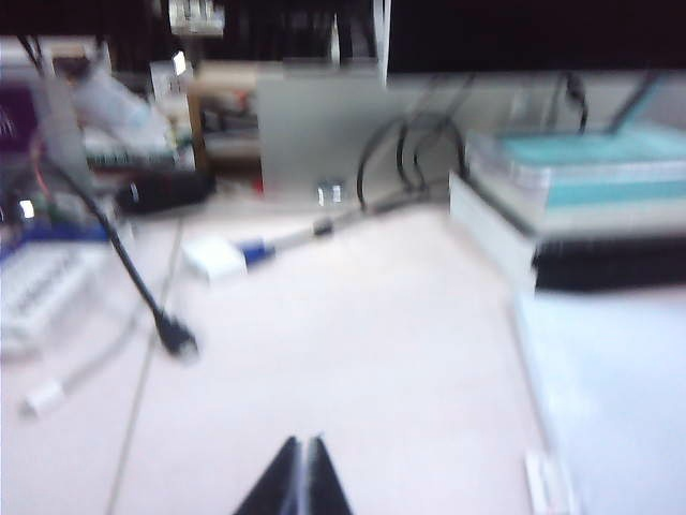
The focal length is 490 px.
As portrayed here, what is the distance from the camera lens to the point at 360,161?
614 millimetres

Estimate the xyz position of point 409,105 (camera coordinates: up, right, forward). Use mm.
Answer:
(183, 69, 583)

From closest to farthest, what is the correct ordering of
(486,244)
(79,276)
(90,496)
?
(90,496)
(79,276)
(486,244)

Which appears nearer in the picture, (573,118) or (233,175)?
(573,118)

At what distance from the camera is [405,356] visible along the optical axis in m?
0.360

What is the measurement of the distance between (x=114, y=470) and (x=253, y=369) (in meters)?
0.104

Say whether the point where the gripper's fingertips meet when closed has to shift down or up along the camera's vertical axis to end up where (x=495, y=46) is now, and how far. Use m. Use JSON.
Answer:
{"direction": "up", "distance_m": 0.217}

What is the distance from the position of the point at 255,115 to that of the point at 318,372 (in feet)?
1.317

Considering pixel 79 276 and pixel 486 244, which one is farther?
pixel 486 244

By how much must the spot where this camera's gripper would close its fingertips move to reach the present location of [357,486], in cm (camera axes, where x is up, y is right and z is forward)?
(-8.4, 1.2, 16.7)

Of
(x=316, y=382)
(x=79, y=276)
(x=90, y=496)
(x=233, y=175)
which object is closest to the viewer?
(x=90, y=496)

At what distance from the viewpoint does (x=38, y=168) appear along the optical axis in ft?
1.758

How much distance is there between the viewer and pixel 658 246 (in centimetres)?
44.4

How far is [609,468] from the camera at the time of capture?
0.275 metres

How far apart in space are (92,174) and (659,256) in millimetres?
611

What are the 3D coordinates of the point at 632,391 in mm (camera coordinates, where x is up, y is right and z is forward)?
(-89, 190, 330)

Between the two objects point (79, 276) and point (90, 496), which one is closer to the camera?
point (90, 496)

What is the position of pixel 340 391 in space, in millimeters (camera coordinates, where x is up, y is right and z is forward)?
(-89, -8, 327)

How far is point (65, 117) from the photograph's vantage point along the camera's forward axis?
1.748 feet

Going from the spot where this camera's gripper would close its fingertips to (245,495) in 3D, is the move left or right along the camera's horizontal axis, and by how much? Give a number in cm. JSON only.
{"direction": "left", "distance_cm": 4.6}

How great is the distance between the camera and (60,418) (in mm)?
301

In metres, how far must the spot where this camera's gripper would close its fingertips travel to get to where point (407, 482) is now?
0.194

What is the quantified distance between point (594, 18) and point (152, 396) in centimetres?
45.8

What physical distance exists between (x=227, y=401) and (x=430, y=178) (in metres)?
0.409

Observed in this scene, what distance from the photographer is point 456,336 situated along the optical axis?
15.11 inches

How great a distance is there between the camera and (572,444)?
11.41 inches

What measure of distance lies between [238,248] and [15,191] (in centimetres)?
27.6
